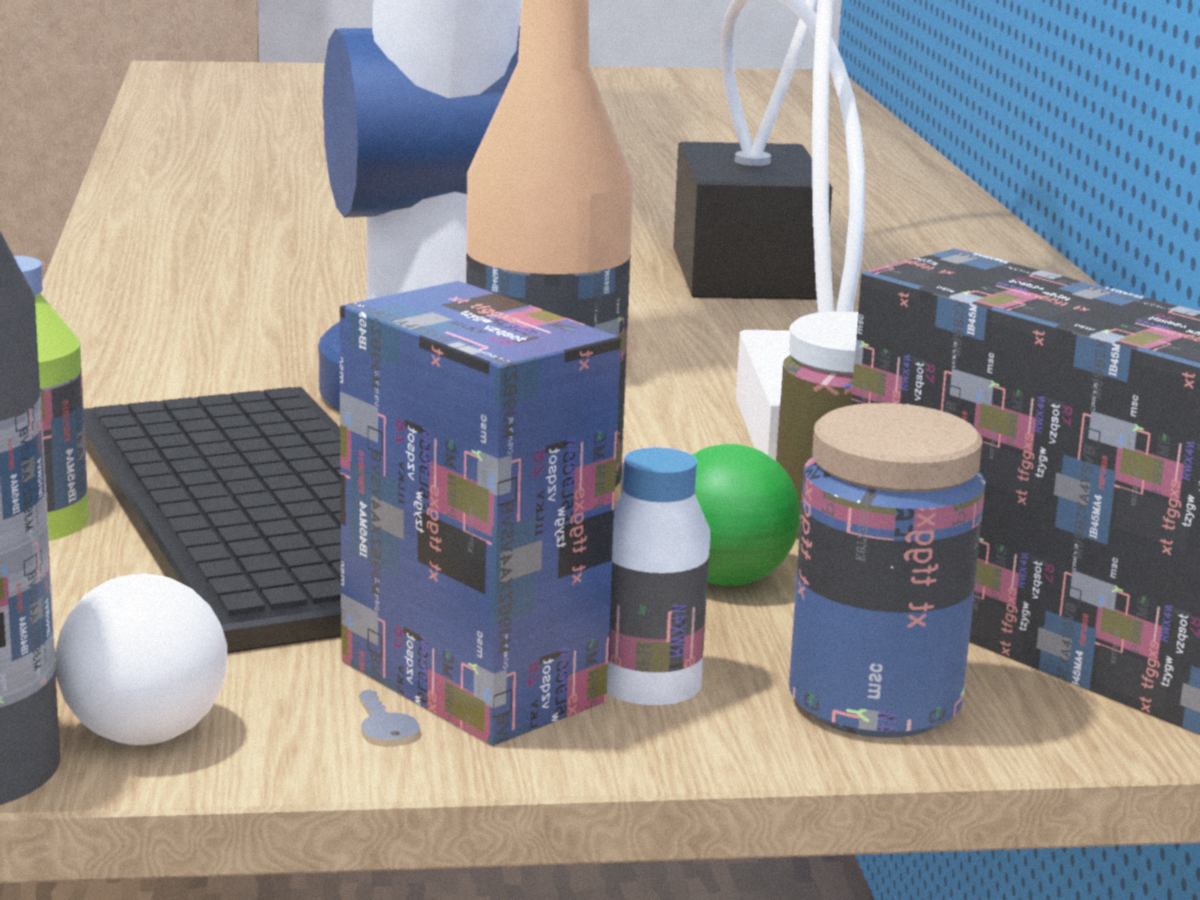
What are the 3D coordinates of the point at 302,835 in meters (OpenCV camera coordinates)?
(-0.113, 0.146, 0.839)

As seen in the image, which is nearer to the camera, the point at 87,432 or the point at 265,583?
the point at 265,583

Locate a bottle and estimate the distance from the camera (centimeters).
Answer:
(658, 580), 90.5 centimeters

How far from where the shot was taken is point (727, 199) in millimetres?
1475

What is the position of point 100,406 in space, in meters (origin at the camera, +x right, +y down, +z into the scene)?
(-0.271, -0.024, 1.200)

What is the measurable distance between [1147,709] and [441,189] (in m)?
0.49

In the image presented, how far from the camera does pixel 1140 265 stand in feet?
4.88

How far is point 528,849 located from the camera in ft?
2.80

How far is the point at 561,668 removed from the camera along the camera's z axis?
899 mm

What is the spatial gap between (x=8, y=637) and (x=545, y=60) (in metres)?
0.35

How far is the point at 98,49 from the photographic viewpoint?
8.431 feet

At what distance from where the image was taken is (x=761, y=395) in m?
1.20

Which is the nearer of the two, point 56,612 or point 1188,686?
point 1188,686

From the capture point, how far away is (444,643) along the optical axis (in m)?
0.89

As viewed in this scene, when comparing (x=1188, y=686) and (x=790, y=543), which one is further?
(x=790, y=543)

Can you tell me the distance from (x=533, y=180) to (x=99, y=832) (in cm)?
34.0

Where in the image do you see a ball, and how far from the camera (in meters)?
(141, 659), 0.840 meters

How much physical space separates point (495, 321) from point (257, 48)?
1806 mm

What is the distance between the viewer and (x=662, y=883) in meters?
2.23
